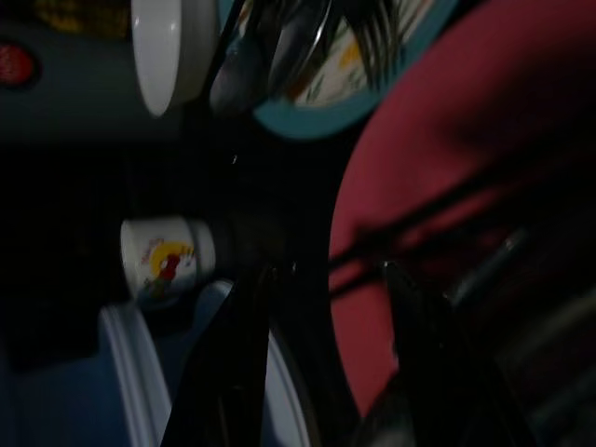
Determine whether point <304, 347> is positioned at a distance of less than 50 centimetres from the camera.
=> yes
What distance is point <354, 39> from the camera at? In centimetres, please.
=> 17.8
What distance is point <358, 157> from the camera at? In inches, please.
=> 6.8
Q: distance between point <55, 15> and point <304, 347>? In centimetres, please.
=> 47.7
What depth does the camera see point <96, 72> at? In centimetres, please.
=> 36.7
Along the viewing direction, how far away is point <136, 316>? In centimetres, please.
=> 27.6
